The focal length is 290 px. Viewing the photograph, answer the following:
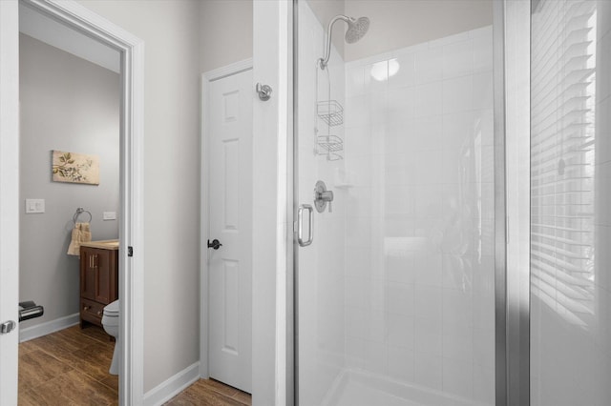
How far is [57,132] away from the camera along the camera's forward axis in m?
2.77

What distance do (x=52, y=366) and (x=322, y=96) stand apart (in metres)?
2.65

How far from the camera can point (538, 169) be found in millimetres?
819

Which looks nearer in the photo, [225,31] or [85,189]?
[225,31]

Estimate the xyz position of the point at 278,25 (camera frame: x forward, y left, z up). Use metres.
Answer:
(1.08, 0.10, 0.67)

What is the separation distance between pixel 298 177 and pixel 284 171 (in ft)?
0.27

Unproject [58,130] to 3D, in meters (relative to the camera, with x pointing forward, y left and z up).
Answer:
(2.78, 2.39, 0.71)

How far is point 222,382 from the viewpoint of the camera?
1876 millimetres

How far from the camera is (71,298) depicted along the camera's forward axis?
284 cm

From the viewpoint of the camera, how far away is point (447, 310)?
1.31 meters

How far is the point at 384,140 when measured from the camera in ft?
4.54

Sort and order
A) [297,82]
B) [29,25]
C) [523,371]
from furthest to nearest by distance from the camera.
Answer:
[29,25] > [297,82] > [523,371]

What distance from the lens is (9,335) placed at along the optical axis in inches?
38.2

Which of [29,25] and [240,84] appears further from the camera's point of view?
[29,25]

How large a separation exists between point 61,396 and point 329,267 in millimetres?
1845

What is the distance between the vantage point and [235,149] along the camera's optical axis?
6.11ft

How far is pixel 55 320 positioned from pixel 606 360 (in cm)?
372

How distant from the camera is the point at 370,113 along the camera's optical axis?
4.59ft

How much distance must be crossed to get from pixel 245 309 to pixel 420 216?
118 centimetres

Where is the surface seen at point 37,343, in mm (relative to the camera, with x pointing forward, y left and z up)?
(2447, 2280, -1199)

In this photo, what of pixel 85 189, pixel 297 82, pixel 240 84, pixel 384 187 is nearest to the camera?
pixel 297 82

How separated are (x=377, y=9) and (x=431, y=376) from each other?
67.7 inches

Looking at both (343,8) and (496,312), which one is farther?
(343,8)
